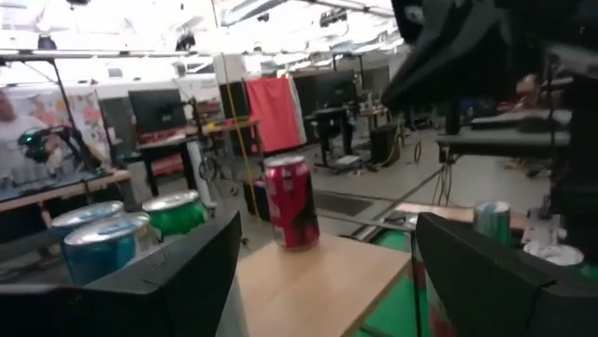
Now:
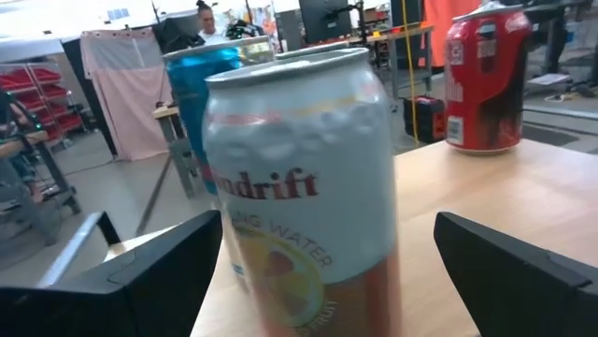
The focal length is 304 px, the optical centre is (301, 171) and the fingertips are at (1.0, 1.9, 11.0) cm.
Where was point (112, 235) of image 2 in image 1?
out of view
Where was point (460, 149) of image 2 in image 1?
[285, 248]
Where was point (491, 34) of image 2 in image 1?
[289, 177]
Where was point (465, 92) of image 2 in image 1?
[281, 212]
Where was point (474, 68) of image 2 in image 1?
[284, 197]
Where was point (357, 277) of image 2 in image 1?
out of view
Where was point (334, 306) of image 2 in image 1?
out of view
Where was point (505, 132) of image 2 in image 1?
[309, 233]
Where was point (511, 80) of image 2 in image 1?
[306, 203]
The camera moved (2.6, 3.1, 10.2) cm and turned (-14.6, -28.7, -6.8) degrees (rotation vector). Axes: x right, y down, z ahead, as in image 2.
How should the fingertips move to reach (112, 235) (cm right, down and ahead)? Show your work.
Same point in image 1: out of view, so can't triangulate
Depth by eye ≈ 25.6 cm
Right of the camera ≈ -16.1 cm
Down from the camera ≈ 5.5 cm
Offset = (right, down, depth) - fingertips = (-16.1, 5.5, 25.6) - (1.0, 1.9, 11.0) = (-17.1, 3.6, 14.6) cm
Between the fingers? no
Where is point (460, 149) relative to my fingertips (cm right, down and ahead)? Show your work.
Same point in image 1: (285, 248)
Lens distortion: small
Without the rotation = (285, 248) rotated by (14.6, 28.7, 6.8) degrees = (440, 178)
Shift in y = 178 - 149 = 29 px
Pixels from centre = 178 - 171 = 7 px
Depth = (focal length · move down - pixels from centre · move ahead) / shift = (304 · 3.1 - 7 · 10.2) / 29 = (942.4 - 71.4) / 29 = 871 / 29 = 30.0 cm
Right of the camera = (x - centre x) · depth / focal length = (460 - 301) · 30.0 / 304 = 15.7 cm
Down from the camera = (y - centre y) · depth / focal length = (149 - 171) · 30.0 / 304 = -2.2 cm
Offset = (right, down, depth) - fingertips = (15.7, -2.2, 30.0) - (1.0, 1.9, 11.0) = (14.7, -4.1, 19.0) cm
Between the fingers? no
